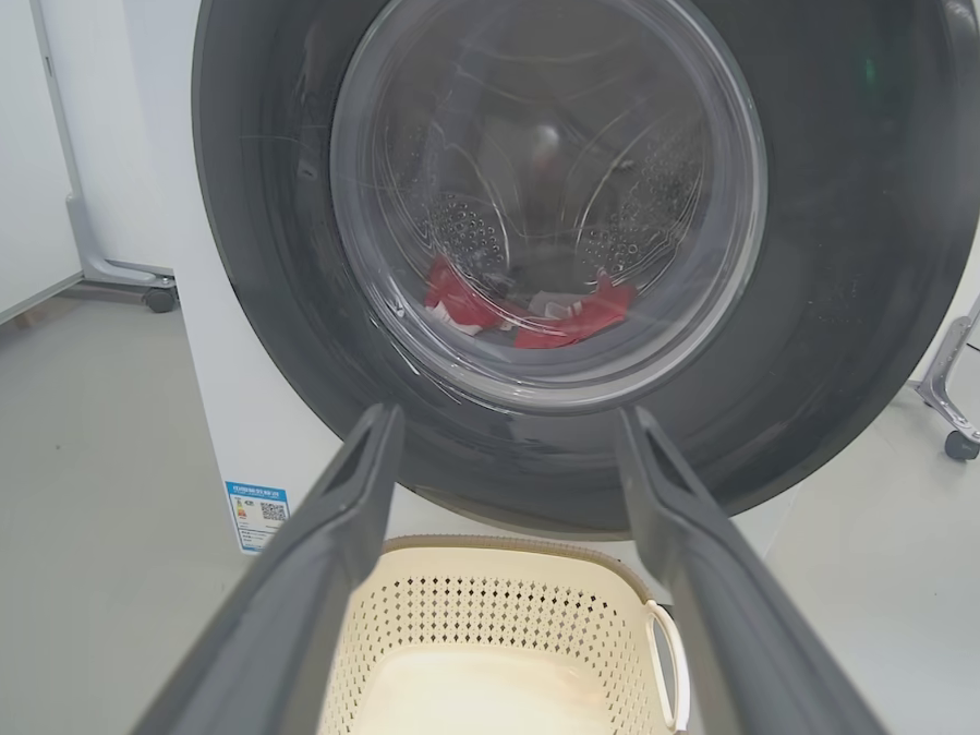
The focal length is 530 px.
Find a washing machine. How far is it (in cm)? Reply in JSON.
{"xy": [573, 180], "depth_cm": 42.3}
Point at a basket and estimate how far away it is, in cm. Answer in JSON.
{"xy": [496, 640], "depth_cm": 52.2}
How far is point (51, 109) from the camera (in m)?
0.88
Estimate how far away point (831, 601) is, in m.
0.66
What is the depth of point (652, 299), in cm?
45.3
